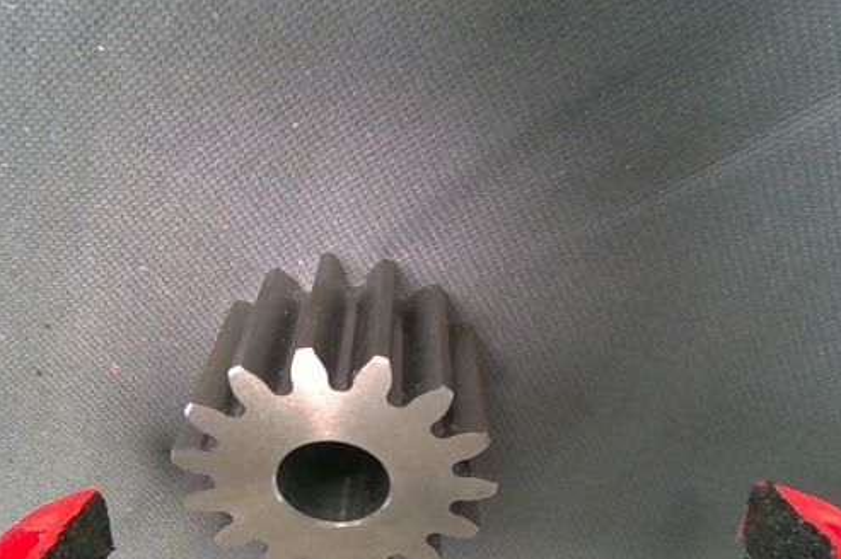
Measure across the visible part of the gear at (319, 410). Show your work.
Real size ≈ 4.0 cm
Opposite edges: (207, 361), (496, 488)
Size in pixels = √((496 - 207)² + (488 - 361)²) = 316 px
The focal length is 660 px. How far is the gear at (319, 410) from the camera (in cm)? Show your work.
Distance from the camera = focal length · real size / size in pixels = 660 · 4.0 / 316 = 8.4 cm
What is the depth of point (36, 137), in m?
0.084
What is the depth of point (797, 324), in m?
0.096
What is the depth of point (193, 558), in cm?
13.0
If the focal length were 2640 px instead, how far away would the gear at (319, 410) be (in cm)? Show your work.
Distance from the camera = focal length · real size / size in pixels = 2640 · 4.0 / 316 = 33.4 cm
